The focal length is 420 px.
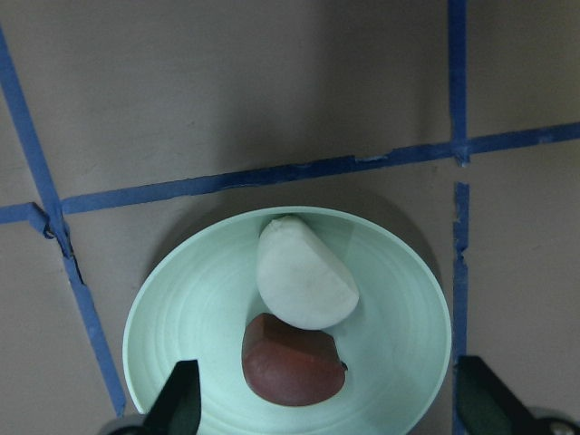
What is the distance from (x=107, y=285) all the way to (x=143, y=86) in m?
0.122

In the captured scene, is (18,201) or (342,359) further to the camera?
(342,359)

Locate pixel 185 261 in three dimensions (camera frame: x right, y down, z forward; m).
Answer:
(-0.060, 0.024, 0.235)

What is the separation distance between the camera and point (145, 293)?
232mm

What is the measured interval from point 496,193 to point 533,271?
2.55 inches

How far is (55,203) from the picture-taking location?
23.9 centimetres

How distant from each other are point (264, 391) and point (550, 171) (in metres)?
0.216

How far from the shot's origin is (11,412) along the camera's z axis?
284mm

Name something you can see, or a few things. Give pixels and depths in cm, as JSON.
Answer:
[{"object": "brown bun", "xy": [292, 358], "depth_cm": 23.8}, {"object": "white bun", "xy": [304, 286], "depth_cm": 22.0}]

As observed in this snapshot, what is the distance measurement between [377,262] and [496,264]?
86 millimetres

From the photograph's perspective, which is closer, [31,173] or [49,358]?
[31,173]

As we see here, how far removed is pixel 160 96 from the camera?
224 mm

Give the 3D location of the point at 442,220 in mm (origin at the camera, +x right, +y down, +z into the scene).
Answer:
(93, 1, 261)

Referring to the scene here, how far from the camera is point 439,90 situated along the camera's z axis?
234mm

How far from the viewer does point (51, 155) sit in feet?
0.755

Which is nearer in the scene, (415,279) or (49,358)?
(415,279)

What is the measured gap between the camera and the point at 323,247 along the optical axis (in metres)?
0.229

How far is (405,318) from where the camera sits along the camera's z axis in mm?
267
